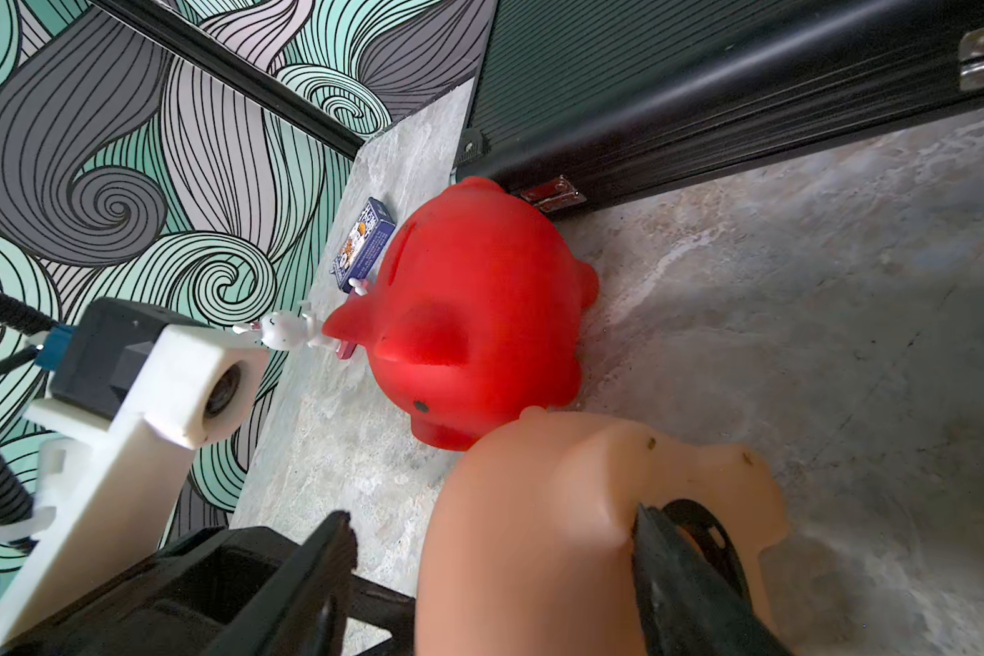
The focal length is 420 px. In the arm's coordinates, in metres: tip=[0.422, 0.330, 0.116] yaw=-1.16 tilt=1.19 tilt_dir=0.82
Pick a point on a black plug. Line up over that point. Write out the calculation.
Black plug: pixel (707, 529)
Spot straight below the gripper: (685, 551)
Error right in the image ≈ 0.034 m
Error up in the image ≈ 0.001 m
Image right, in the arm's axes = (cos(yaw), sin(yaw)) = (cos(-1.16), sin(-1.16)) = (0.399, -0.917)
Image up, in the arm's axes = (-sin(yaw), cos(yaw)) = (0.917, 0.399)
Move = error right × image right + error up × image up = 0.034 × (0.399, -0.917) + 0.001 × (0.917, 0.399) = (0.014, -0.031) m
Goal = tip + move = (0.422, 0.330) + (0.014, -0.031) = (0.436, 0.299) m
Length of the move = √(0.014² + (-0.031)²) = 0.034 m
Lined up before the move (within 0.02 m)? 0.034 ≥ 0.02, so no
